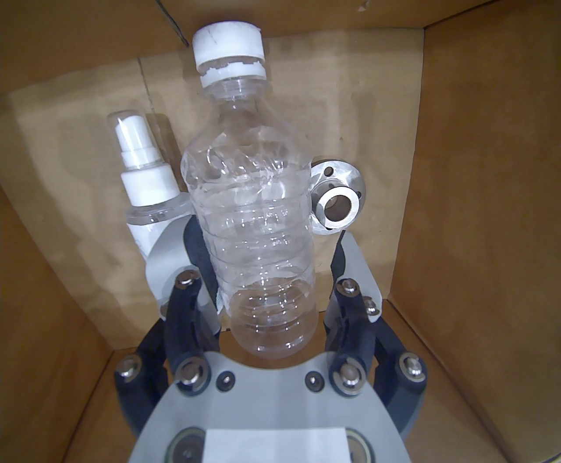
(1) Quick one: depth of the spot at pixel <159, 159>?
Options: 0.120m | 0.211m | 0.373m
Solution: 0.120m
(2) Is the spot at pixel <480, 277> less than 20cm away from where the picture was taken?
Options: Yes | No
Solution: Yes
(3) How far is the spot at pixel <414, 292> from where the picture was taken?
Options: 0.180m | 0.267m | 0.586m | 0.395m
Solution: 0.180m
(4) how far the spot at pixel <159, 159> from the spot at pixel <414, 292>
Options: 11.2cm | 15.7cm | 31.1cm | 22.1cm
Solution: 22.1cm
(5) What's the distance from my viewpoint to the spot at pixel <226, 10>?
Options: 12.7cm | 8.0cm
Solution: 8.0cm
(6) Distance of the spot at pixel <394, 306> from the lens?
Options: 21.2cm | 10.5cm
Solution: 21.2cm
